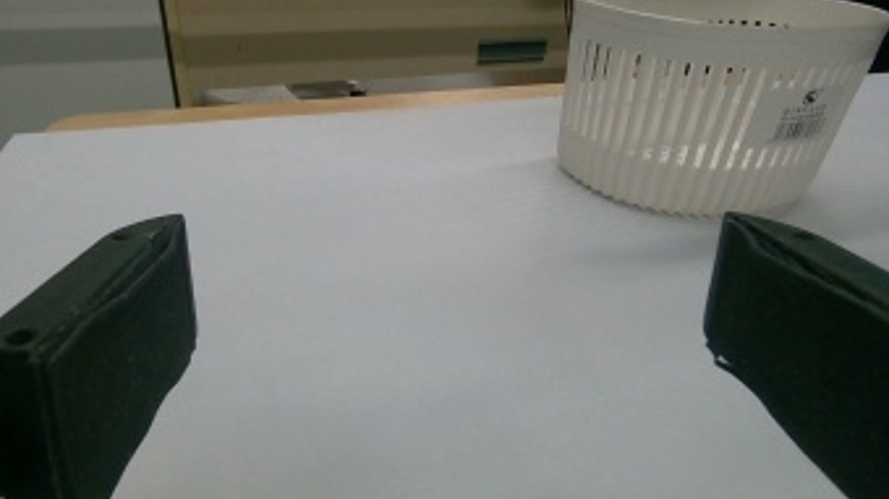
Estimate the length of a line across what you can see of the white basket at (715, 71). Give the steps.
Real size ≈ 15.1 cm
Opposite edges: (575, 8), (828, 150)
Size in pixels = √((828 - 575)² + (150 - 8)²) = 290 px
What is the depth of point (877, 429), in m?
0.066
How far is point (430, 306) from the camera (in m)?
0.232
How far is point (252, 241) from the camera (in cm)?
27.2
